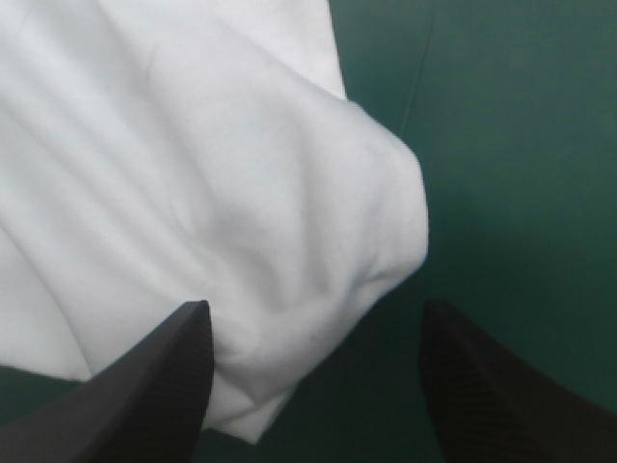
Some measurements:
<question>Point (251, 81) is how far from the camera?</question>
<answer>124 mm</answer>
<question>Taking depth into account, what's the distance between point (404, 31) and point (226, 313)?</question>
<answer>88 mm</answer>
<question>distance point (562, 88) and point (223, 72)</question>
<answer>87 mm</answer>
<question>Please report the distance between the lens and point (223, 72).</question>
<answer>124 mm</answer>
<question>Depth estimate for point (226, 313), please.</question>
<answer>127 mm</answer>
